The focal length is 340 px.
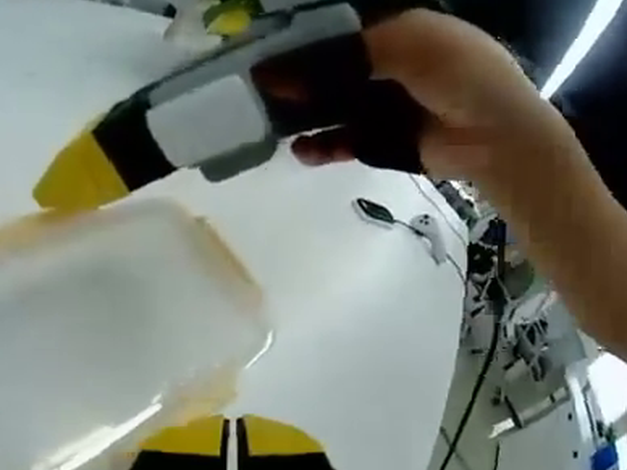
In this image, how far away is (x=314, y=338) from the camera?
30.1cm

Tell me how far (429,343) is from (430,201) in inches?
34.04

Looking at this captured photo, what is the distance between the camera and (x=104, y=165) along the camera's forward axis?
0.299ft

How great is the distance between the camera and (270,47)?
0.081 meters

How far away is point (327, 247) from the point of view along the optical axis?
0.434 meters

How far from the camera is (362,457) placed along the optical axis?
0.790 ft

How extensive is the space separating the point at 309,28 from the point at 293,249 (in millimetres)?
309

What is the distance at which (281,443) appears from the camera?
0.283 feet

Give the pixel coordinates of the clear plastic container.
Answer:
[62, 343]

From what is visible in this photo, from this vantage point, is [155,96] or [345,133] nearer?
[155,96]

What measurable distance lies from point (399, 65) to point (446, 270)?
2.445ft

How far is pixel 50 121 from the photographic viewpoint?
0.255 meters

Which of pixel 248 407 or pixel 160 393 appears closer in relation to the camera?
pixel 160 393

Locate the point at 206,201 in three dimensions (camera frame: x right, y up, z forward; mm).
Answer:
(-108, 35, 332)

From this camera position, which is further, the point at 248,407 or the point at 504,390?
the point at 504,390

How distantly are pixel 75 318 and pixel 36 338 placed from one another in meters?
0.029

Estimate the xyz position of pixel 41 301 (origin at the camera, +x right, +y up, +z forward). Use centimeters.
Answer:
(-16.1, -3.9, 15.4)

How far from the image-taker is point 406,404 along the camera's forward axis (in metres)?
0.327
